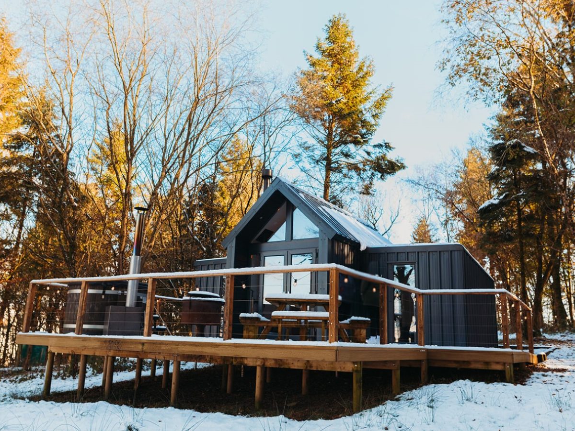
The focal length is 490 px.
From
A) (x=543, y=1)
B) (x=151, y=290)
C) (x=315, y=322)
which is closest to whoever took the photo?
(x=151, y=290)

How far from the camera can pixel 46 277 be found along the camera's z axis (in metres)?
19.9

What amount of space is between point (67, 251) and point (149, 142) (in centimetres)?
414

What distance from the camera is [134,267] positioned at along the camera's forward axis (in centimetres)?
908

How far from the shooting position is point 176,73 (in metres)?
12.7

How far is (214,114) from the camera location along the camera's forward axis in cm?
1312

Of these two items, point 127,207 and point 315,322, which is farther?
point 127,207

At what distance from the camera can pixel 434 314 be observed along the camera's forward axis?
10.5m

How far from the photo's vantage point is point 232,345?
21.8ft

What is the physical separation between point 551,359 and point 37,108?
1361 centimetres

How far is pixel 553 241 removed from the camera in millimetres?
17158

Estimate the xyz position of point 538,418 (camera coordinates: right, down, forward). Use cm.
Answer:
(299, 241, 578)

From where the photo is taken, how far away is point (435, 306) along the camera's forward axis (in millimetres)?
10516

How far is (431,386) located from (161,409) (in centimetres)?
407

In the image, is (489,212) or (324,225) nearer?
(324,225)

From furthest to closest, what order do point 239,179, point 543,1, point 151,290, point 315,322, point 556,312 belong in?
point 556,312
point 239,179
point 543,1
point 315,322
point 151,290

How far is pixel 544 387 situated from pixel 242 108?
985cm

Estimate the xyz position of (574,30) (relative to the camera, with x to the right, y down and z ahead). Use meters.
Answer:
(5.70, -3.67, 9.66)

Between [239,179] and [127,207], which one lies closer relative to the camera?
[127,207]

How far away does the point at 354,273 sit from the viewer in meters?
6.17

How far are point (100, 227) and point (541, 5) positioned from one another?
1281 cm

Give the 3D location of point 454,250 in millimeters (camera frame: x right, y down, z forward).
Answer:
(3602, 751, 10516)

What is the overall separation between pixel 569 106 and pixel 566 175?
2.38 metres
